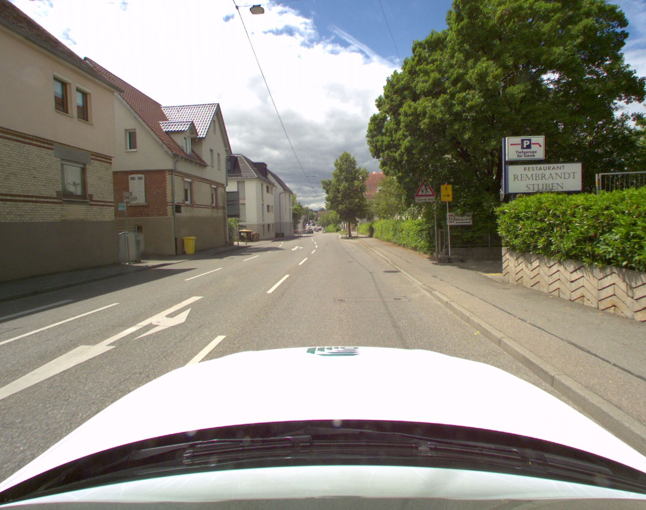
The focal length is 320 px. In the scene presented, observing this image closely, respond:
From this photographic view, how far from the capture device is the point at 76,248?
12.2 metres

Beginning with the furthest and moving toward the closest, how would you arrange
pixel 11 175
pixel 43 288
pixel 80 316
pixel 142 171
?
pixel 142 171, pixel 11 175, pixel 43 288, pixel 80 316

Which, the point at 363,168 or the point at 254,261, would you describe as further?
the point at 363,168

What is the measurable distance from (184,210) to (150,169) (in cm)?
313

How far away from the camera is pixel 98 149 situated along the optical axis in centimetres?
1305

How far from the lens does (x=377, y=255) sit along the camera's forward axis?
16774mm

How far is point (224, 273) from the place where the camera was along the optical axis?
36.9 ft

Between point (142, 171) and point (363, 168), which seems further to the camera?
point (363, 168)

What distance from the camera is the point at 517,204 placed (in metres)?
6.98

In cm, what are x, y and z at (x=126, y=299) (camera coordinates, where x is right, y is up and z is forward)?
(-431, -94, 725)

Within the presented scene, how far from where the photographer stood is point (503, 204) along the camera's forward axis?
7.55 meters

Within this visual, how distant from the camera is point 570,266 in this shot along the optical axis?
563cm

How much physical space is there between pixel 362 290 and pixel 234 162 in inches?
1483

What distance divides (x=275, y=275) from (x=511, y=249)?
6.67m

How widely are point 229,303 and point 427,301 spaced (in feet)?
13.3

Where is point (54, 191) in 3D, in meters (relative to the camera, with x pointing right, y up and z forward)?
(-9.39, 2.22, 11.24)

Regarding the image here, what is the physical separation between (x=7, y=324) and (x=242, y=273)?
6.02m

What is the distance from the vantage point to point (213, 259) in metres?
16.9

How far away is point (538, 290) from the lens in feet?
21.6

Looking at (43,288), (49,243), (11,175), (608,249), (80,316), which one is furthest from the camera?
(49,243)

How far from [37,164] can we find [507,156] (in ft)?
46.8

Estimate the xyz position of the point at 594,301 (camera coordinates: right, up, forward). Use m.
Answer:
(4.35, -0.73, 5.16)

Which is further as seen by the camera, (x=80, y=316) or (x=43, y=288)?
(x=43, y=288)
